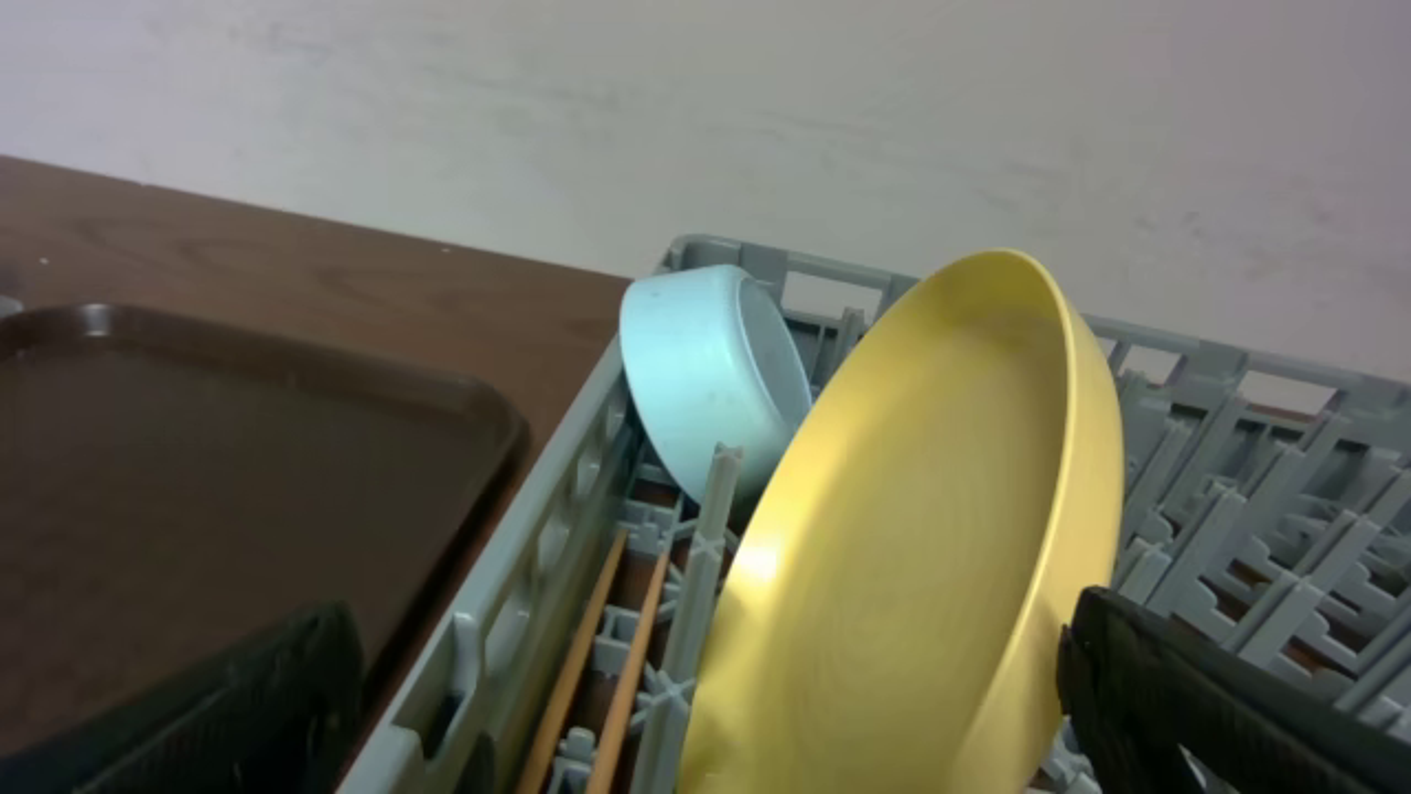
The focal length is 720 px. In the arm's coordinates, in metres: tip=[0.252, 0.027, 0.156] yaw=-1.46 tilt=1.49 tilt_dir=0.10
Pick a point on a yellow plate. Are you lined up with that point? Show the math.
Yellow plate: pixel (927, 530)
Going straight down, the gripper lands: below the image
Gap right in the image ≈ 0.072 m
Gap up in the image ≈ 0.093 m
Image right, in the arm's axes = (cos(yaw), sin(yaw)) = (cos(-1.46), sin(-1.46)) = (0.111, -0.994)
Image up, in the arm's axes = (-sin(yaw), cos(yaw)) = (0.994, 0.111)
Move = gap right × image right + gap up × image up = 0.072 × (0.111, -0.994) + 0.093 × (0.994, 0.111) = (0.100, -0.061) m
New position = tip + move = (0.252, 0.027) + (0.100, -0.061) = (0.352, -0.034) m
Length of the move = √(0.100² + (-0.061)²) = 0.117 m
Lined up (within 0.02 m)? 0.117 ≥ 0.02, so no
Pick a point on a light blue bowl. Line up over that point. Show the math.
Light blue bowl: pixel (695, 378)
Going straight down, the gripper lands: below the image
Gap right in the image ≈ 0.006 m
Gap up in the image ≈ 0.190 m
Image right, in the arm's axes = (cos(yaw), sin(yaw)) = (cos(-1.46), sin(-1.46)) = (0.111, -0.994)
Image up, in the arm's axes = (-sin(yaw), cos(yaw)) = (0.994, 0.111)
Move = gap right × image right + gap up × image up = 0.006 × (0.111, -0.994) + 0.190 × (0.994, 0.111) = (0.190, 0.015) m
New position = tip + move = (0.252, 0.027) + (0.190, 0.015) = (0.442, 0.042) m
Length of the move = √(0.190² + 0.015²) = 0.191 m
Lined up already (within 0.02 m)? 0.191 ≥ 0.02, so no
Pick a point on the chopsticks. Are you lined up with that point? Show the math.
Chopsticks: pixel (633, 662)
Going straight down, the gripper lands: below the image
Gap right in the image ≈ -0.006 m
Gap up in the image ≈ 0.122 m
Image right, in the arm's axes = (cos(yaw), sin(yaw)) = (cos(-1.46), sin(-1.46)) = (0.111, -0.994)
Image up, in the arm's axes = (-sin(yaw), cos(yaw)) = (0.994, 0.111)
Move = gap right × image right + gap up × image up = -0.006 × (0.111, -0.994) + 0.122 × (0.994, 0.111) = (0.121, 0.020) m
New position = tip + move = (0.252, 0.027) + (0.121, 0.020) = (0.373, 0.047) m
Length of the move = √(0.121² + 0.020²) = 0.123 m
Lined up (within 0.02 m)? 0.123 ≥ 0.02, so no
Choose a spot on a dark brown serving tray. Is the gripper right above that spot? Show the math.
Dark brown serving tray: pixel (201, 462)
Going straight down, the gripper lands: below the image
Gap right in the image ≈ -0.224 m
Gap up in the image ≈ 0.218 m
Image right, in the arm's axes = (cos(yaw), sin(yaw)) = (cos(-1.46), sin(-1.46)) = (0.111, -0.994)
Image up, in the arm's axes = (-sin(yaw), cos(yaw)) = (0.994, 0.111)
Move = gap right × image right + gap up × image up = -0.224 × (0.111, -0.994) + 0.218 × (0.994, 0.111) = (0.192, 0.247) m
New position = tip + move = (0.252, 0.027) + (0.192, 0.247) = (0.444, 0.274) m
Length of the move = √(0.192² + 0.247²) = 0.313 m
Lined up (within 0.02 m)? 0.313 ≥ 0.02, so no
